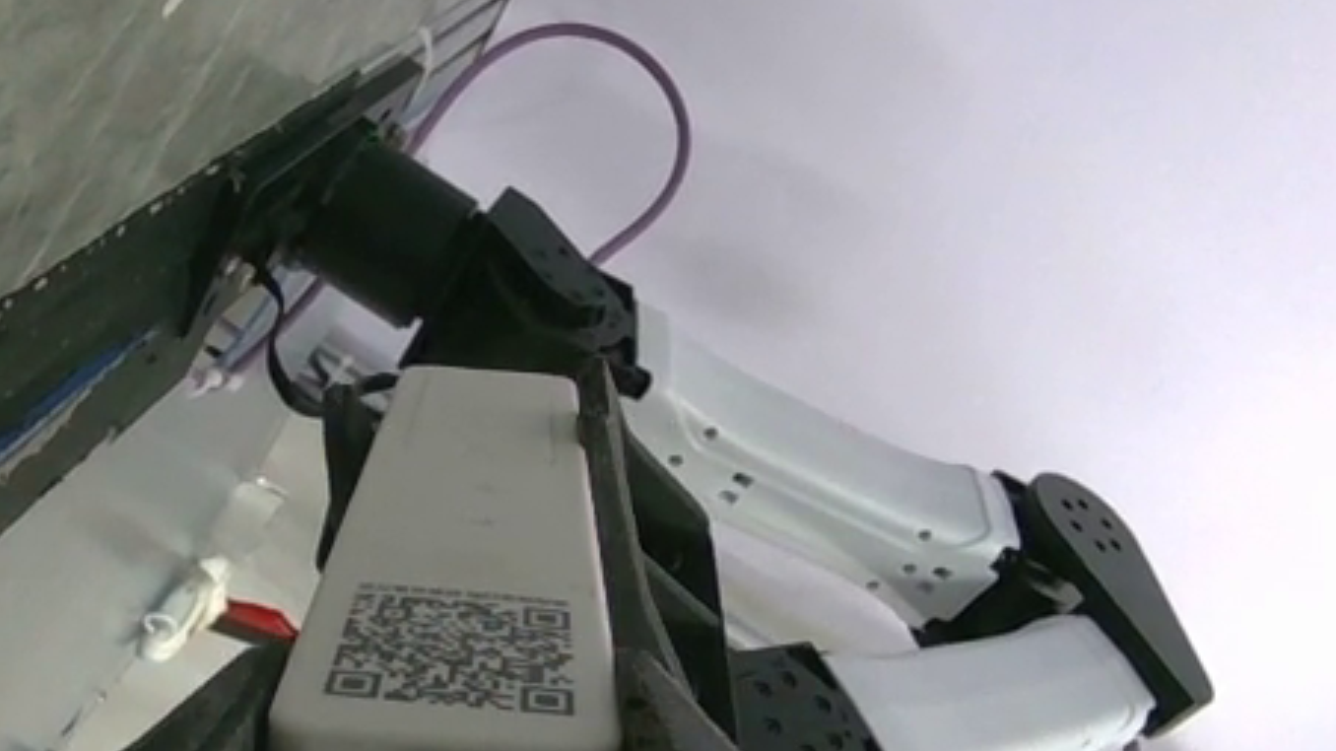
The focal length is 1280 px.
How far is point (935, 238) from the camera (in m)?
0.74
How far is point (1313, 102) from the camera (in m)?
0.65
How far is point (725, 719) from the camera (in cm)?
27.6
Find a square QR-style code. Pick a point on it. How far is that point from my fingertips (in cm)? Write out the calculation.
Where the fingertips would meet: at (452, 672), depth ≈ 14.9 cm
Square QR-style code: at (441, 646), depth ≈ 13.4 cm
Forward = object depth − fingertip depth = 13.4 − 14.9 = -1.5 cm
Right of the fingertips ≈ -0.1 cm
Down from the fingertips ≈ -0.5 cm
Straight-line distance = √(forward² + right² + down²) = √((-1.5)² + (-0.1)² + (-0.5)²) = 1.6 cm
